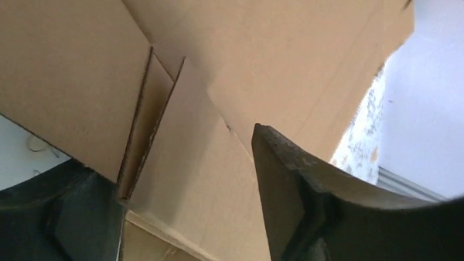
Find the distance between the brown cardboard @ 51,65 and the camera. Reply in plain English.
Measured from the camera, the brown cardboard @ 51,65 is 8.2 cm away.
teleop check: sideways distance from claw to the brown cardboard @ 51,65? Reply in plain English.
Laterally, the brown cardboard @ 51,65 lies away from the gripper tips by 3.5 cm left.
